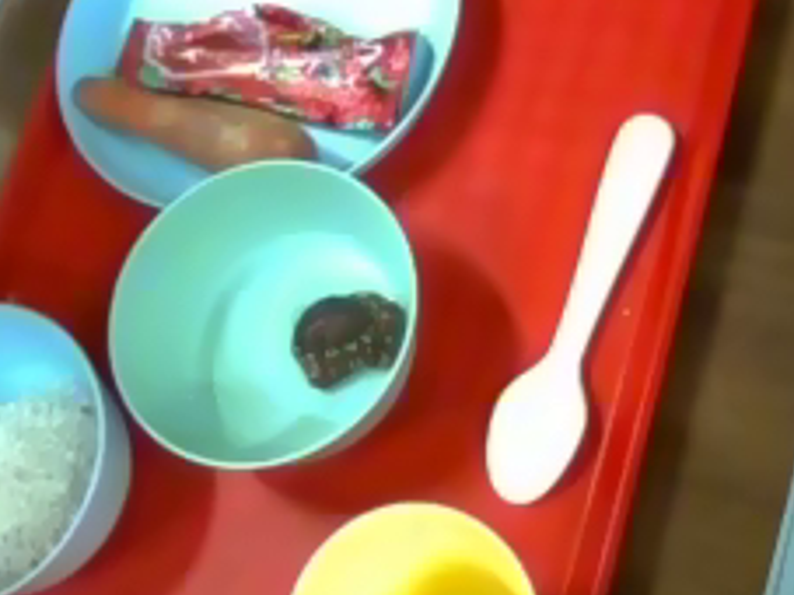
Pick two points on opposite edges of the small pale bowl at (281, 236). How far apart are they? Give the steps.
True size ≈ 11.6 cm
Edges: (264, 162), (264, 467)
Apparent size = 467 − 162 = 305 px
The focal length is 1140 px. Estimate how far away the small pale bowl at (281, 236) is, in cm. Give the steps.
Depth = focal length × true size / apparent size = 1140 × 11.6 / 305 = 43.4 cm
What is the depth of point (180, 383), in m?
0.442
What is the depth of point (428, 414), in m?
0.435
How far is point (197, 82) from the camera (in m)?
0.491
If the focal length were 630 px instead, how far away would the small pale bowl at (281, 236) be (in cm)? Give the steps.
Depth = focal length × true size / apparent size = 630 × 11.6 / 305 = 24.0 cm
